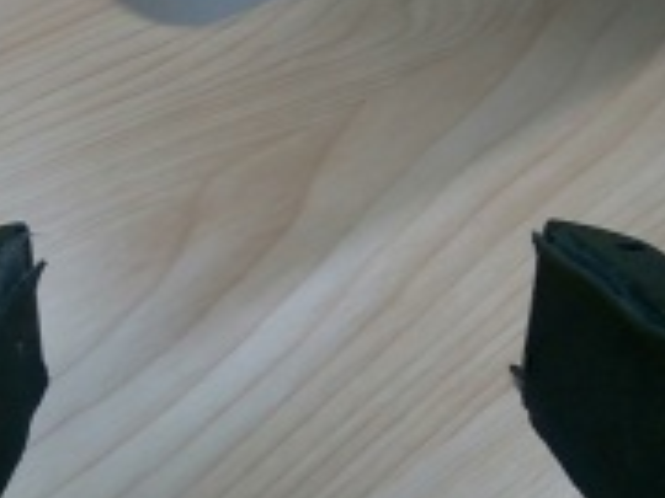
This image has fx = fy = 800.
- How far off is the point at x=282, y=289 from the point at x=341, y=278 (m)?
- ~0.015 m
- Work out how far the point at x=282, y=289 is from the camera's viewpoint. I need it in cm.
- Estimated at 19.2 cm.
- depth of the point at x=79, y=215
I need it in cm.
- That's 19.1 cm.
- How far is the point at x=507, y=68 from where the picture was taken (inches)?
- I'd say 9.9 in.
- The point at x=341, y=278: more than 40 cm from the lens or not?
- No.
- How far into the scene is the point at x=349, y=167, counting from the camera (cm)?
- Its depth is about 21.8 cm.
